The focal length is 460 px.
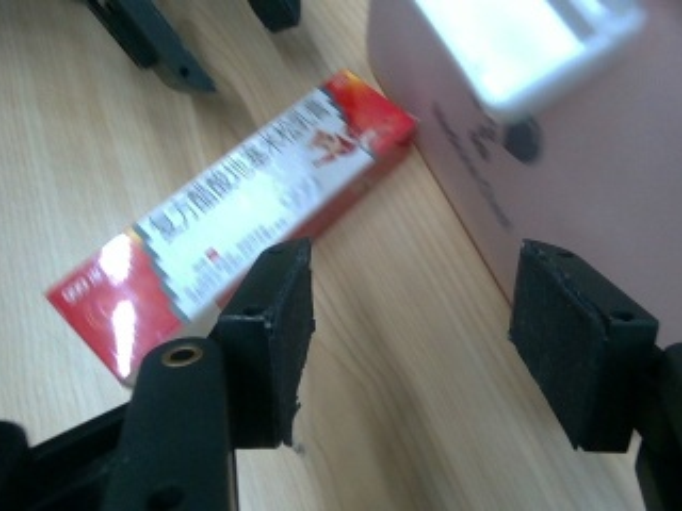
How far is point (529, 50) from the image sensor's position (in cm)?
9.0

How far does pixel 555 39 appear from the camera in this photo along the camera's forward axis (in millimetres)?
89

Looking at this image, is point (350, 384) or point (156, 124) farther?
point (156, 124)

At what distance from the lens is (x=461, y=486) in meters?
0.153

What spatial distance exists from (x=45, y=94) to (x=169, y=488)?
8.73 inches

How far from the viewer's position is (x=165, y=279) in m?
0.154

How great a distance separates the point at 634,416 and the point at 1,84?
26.5 cm

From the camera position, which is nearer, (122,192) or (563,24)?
(563,24)

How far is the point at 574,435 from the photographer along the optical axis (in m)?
0.077

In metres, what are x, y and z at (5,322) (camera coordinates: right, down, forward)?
(-0.119, 0.024, 0.171)

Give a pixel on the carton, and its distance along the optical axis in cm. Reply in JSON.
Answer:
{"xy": [237, 228], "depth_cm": 16.2}

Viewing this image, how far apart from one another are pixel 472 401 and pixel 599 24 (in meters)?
0.125

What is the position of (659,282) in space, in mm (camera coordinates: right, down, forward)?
(78, 7, 108)

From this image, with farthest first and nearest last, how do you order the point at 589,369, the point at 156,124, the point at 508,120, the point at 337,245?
the point at 156,124 → the point at 337,245 → the point at 508,120 → the point at 589,369

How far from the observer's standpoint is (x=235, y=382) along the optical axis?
0.076m

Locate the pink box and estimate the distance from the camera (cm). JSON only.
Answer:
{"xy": [642, 160], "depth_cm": 9.9}

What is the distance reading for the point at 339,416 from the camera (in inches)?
6.35

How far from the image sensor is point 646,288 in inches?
3.86

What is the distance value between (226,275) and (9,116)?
0.136 metres
